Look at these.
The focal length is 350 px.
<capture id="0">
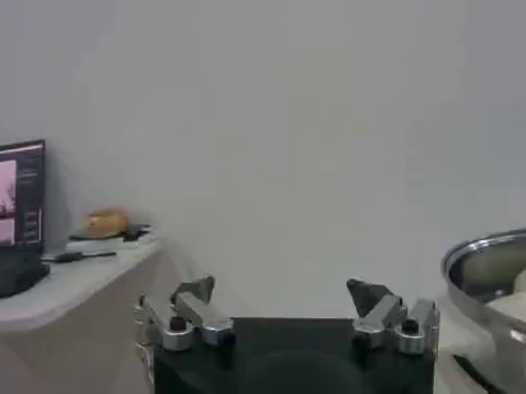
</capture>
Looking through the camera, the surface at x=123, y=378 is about 0.857 meters away.
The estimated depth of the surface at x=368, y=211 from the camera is 0.684 meters.
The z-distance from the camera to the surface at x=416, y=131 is 0.645 meters.
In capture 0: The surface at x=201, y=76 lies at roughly 0.722 meters from the camera.
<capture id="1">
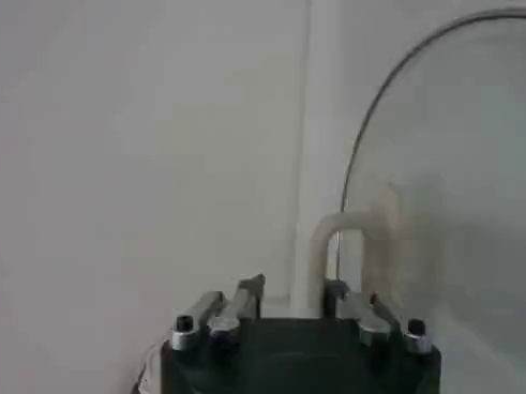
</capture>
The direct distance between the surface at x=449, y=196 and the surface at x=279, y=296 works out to 0.431 meters.
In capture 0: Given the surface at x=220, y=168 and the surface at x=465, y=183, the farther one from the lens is the surface at x=220, y=168.
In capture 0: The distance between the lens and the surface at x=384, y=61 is 0.641 meters.
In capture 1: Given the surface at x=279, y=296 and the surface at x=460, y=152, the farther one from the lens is the surface at x=279, y=296.
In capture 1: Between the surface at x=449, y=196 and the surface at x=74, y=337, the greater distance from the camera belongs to the surface at x=74, y=337.
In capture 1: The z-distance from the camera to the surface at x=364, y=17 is 0.327 meters.
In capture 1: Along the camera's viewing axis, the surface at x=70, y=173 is 0.544 meters out.
